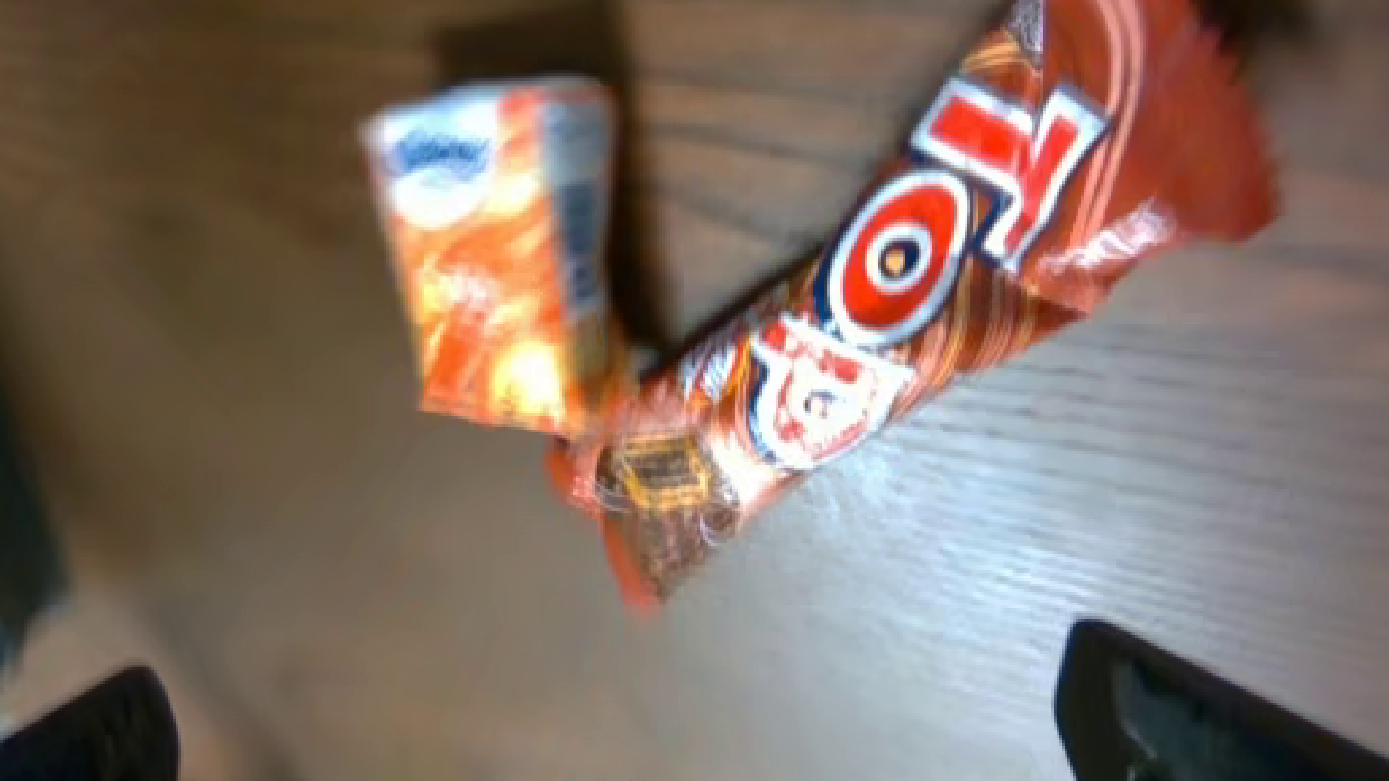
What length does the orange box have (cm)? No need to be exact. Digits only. 7
